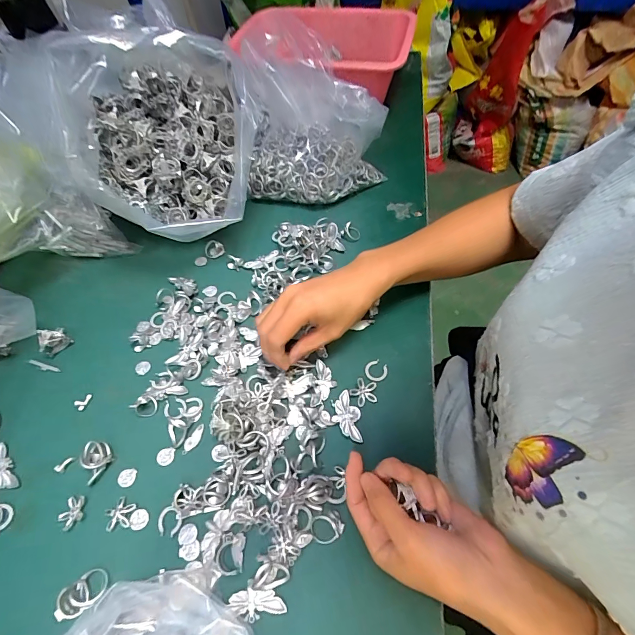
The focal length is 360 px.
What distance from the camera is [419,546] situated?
0.225m

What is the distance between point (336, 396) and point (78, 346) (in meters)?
0.289

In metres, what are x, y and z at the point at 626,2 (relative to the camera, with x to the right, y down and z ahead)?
(1.138, -1.160, 1.327)

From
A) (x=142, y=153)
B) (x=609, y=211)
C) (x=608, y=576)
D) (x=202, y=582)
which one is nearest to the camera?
(x=608, y=576)

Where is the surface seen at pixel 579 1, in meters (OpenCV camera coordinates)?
(0.993, -1.194, 1.364)

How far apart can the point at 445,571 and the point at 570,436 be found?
0.365 feet

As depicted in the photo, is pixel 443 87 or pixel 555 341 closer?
pixel 555 341

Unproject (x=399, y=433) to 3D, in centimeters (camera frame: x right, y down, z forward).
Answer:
(7.6, 10.8, 33.4)

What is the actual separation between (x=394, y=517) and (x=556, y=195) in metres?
0.297

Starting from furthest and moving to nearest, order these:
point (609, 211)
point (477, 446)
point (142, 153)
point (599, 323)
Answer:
point (142, 153) > point (477, 446) > point (609, 211) > point (599, 323)

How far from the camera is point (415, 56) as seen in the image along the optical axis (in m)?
0.733

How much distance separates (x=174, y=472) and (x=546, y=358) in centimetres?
30.7

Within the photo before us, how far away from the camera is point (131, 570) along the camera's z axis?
0.929 ft

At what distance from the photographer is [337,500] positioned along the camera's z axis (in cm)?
30.1

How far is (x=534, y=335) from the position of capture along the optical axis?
22.5 centimetres

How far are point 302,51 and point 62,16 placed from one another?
347mm

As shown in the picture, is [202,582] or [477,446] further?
[477,446]

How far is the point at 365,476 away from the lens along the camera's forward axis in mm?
272

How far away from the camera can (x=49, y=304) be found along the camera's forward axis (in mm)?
428

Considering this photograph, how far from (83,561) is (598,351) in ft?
1.282

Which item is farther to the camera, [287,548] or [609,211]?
[287,548]

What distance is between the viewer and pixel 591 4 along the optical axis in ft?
4.457

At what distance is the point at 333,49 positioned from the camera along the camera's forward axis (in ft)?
2.310
